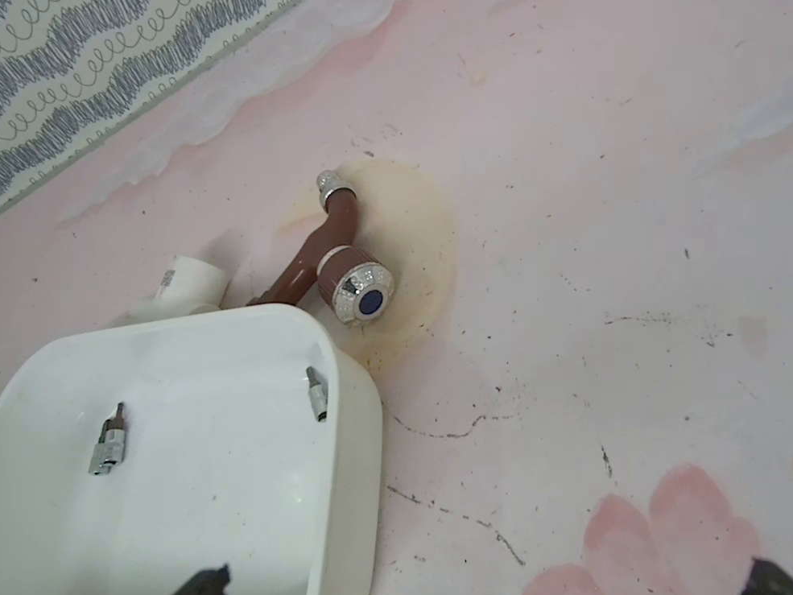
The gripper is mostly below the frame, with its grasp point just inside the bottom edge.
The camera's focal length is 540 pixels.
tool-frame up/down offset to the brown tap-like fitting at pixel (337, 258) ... Down 4 centimetres
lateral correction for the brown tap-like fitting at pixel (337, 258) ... Left 8 centimetres
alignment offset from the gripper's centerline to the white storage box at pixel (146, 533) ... Left 20 centimetres; down 18 centimetres
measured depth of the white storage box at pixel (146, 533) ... 33 centimetres
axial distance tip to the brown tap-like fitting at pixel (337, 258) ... 22 centimetres
